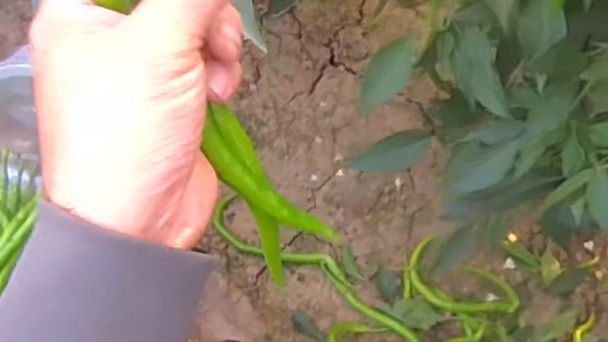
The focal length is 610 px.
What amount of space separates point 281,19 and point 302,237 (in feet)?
1.268

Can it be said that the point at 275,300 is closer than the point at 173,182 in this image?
No

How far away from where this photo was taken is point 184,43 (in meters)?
0.211

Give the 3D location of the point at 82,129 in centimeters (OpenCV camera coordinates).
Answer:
(-7.7, -1.5, 21.1)

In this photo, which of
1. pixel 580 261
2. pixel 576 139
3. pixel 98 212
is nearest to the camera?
pixel 98 212

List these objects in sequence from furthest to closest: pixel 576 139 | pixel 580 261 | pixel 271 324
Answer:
pixel 580 261 > pixel 271 324 > pixel 576 139

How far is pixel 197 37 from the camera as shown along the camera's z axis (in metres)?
0.218

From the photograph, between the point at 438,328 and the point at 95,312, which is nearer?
the point at 95,312

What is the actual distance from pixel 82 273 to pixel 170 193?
0.133 feet

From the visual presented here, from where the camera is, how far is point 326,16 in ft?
3.432

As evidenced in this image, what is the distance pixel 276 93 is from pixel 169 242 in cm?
76.6

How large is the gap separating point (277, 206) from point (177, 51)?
10.0 cm

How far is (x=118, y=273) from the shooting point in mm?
211

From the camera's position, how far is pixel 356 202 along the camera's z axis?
92.7 cm

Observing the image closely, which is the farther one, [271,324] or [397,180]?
[397,180]

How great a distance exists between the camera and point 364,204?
3.042 feet

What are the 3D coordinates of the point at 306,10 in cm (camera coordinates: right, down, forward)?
(0.5, -27.8, 105.2)

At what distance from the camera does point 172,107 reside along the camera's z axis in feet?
0.680

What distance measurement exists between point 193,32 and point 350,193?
73.4cm

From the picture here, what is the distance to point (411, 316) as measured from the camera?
2.767 ft

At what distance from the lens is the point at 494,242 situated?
0.884 meters

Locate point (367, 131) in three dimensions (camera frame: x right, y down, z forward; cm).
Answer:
(9.8, -6.2, 94.8)

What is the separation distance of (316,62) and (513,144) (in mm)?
546
